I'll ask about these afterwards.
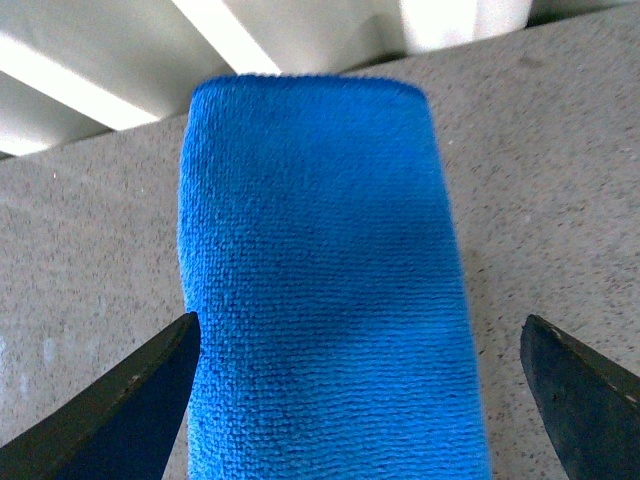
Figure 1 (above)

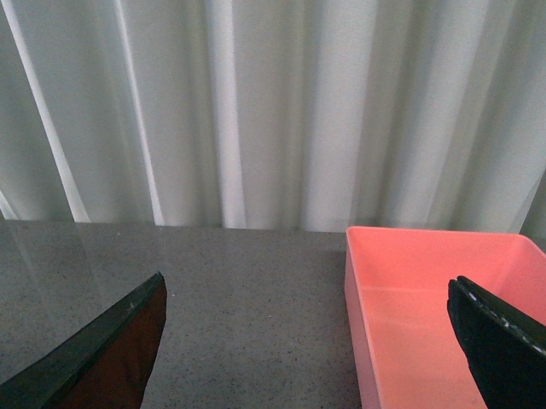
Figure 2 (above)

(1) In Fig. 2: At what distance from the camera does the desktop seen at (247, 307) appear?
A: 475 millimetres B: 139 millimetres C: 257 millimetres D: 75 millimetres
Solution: A
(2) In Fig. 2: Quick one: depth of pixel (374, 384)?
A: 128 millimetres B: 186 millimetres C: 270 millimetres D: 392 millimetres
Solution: C
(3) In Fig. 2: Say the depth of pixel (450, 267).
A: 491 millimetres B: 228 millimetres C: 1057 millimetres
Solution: A
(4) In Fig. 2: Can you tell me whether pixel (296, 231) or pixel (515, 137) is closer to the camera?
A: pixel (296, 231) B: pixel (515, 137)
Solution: B
